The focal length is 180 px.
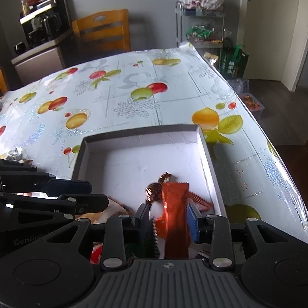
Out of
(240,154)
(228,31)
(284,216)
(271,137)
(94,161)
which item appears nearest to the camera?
(284,216)

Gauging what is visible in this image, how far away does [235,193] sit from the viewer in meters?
0.237

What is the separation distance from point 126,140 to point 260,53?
205.0 centimetres

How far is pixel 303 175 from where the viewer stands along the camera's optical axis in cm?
58.3

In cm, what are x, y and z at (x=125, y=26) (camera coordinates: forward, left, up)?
(110.9, 22.7, 93.7)

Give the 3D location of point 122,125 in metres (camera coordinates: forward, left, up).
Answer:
(0.358, 0.062, 0.055)

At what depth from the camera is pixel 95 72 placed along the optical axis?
55.2 cm

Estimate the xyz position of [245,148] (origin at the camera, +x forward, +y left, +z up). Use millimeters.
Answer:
(273, -146, 10)

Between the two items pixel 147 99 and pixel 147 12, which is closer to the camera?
pixel 147 99

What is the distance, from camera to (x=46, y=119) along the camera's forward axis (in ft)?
1.379

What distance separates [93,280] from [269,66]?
94.71 inches

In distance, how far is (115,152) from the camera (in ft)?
1.012

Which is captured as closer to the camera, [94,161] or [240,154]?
[240,154]

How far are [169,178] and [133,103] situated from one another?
21.7cm

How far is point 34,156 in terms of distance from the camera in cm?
34.2

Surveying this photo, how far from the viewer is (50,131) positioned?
385 mm

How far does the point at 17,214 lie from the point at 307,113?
7.377 ft

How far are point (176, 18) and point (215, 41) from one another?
1.139 feet

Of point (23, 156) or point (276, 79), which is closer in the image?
point (23, 156)

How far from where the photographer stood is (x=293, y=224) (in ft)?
0.570

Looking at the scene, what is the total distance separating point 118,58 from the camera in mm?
604

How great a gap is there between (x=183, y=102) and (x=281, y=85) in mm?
2214

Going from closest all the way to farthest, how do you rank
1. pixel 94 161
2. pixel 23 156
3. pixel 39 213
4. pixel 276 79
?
pixel 39 213 → pixel 94 161 → pixel 23 156 → pixel 276 79
